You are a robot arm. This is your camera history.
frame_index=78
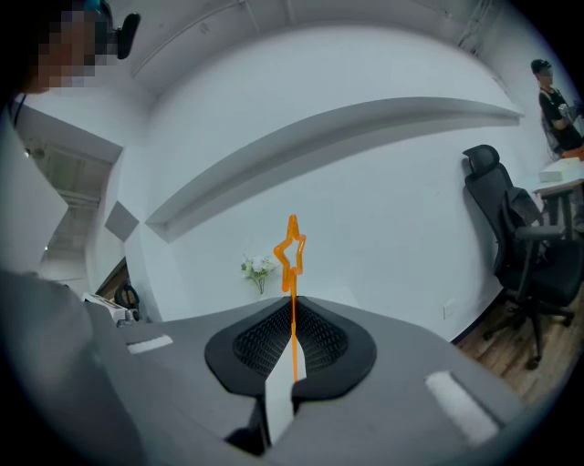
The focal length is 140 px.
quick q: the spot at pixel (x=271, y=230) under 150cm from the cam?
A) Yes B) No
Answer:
A
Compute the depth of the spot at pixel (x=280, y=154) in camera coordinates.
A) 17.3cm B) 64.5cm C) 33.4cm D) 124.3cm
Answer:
B
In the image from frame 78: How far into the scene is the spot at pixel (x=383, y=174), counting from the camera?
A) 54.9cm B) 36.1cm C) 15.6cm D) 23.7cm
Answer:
A
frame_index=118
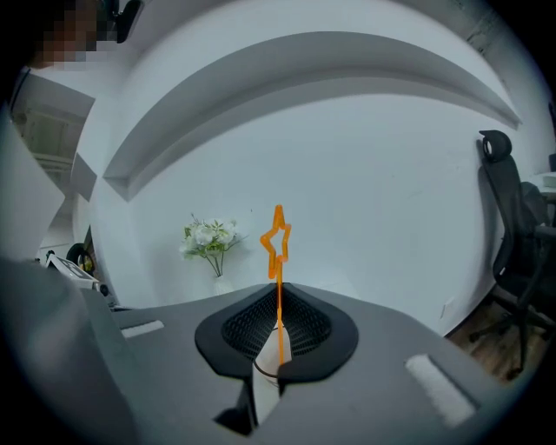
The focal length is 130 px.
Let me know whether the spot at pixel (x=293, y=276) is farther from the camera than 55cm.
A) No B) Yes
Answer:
A
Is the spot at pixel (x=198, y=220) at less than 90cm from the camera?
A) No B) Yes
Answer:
B
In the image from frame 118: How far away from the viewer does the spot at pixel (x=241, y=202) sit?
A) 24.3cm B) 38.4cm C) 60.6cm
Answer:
B
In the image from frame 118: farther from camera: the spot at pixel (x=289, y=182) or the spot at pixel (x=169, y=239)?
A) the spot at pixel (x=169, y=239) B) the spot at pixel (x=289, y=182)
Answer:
A
